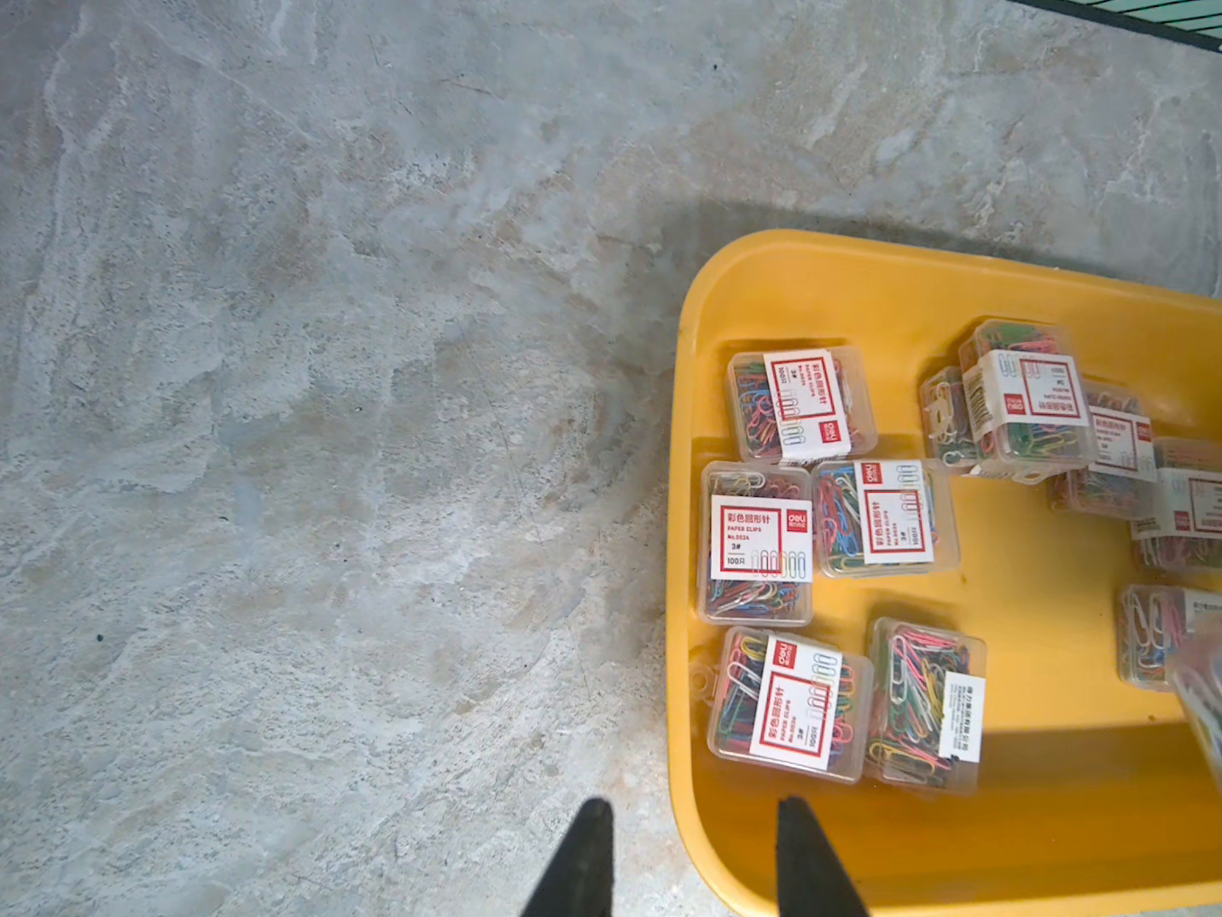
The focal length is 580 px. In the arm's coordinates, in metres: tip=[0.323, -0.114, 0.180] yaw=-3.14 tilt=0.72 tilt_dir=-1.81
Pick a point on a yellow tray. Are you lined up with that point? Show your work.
Yellow tray: at (1092, 826)
Spot straight below the gripper: (614, 703)
Error right in the picture ≈ 0.221 m
Error up in the picture ≈ -0.054 m
Picture right, in the arm's axes = (cos(yaw), sin(yaw)) = (cos(-3.14), sin(-3.14)) = (-1.000, -0.002)
Picture up, in the arm's axes = (-sin(yaw), cos(yaw)) = (0.002, -1.000)
Move = error right × picture right + error up × picture up = 0.221 × (-1.000, -0.002) + (-0.054) × (0.002, -1.000) = (-0.221, 0.054) m
Goal = tip + move = (0.323, -0.114) + (-0.221, 0.054) = (0.102, -0.060) m
Length of the move = √((-0.221)² + 0.054²) = 0.228 m
Lined up (within 0.02 m)? 0.228 ≥ 0.02, so no
